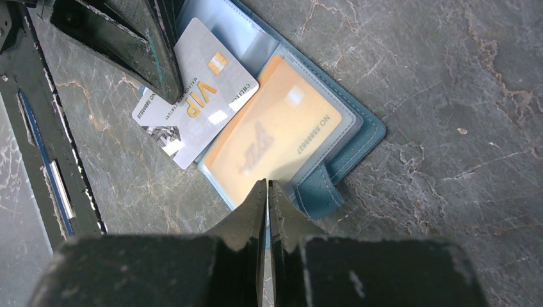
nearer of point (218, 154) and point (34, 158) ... point (218, 154)
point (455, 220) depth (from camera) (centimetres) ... 12.3
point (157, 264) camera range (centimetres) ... 3.1
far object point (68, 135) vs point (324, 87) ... point (68, 135)
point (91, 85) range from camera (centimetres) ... 25.9
